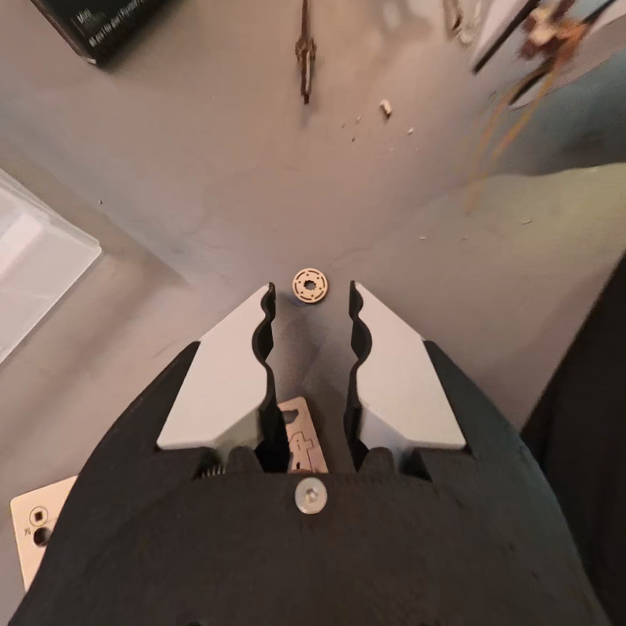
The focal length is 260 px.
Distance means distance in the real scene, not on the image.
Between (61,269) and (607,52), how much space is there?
234 mm

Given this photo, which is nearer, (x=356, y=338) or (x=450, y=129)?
(x=356, y=338)

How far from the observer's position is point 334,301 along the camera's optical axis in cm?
16.0

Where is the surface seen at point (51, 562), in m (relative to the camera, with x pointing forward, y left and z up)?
(0.045, 0.044, -0.042)

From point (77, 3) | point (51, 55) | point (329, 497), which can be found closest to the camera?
point (329, 497)

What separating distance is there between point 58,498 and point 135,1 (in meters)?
0.303

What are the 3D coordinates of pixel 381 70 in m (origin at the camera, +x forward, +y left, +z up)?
(0.182, -0.047, 0.168)

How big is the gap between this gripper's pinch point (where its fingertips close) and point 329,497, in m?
0.114

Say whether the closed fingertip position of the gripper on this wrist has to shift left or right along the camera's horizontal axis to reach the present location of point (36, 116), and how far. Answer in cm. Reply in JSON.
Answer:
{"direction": "left", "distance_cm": 18.4}

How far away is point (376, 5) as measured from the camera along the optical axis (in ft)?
0.619

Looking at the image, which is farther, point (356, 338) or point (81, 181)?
point (81, 181)

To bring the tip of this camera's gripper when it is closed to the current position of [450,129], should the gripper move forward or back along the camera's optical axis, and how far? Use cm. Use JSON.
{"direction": "forward", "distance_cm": 2.5}

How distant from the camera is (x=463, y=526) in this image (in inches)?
1.78

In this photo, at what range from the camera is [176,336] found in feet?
0.514

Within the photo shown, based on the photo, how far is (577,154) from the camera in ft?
0.571

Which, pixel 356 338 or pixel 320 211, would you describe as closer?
pixel 356 338

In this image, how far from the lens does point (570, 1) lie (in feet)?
0.255

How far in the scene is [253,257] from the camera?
16.4 cm

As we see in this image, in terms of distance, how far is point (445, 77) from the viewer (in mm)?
181

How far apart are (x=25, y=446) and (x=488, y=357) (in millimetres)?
270

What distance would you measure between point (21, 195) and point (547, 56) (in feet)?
0.642

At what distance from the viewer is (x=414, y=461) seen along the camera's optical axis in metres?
0.061

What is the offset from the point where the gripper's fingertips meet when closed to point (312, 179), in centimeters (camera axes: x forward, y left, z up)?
(1.9, 0.1, 7.1)

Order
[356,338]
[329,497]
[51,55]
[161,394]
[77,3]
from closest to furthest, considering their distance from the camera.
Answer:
1. [329,497]
2. [161,394]
3. [356,338]
4. [77,3]
5. [51,55]

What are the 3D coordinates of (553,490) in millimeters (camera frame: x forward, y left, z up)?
(147, -135, -99)

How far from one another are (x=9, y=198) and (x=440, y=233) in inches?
8.15

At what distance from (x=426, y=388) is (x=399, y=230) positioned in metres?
0.120
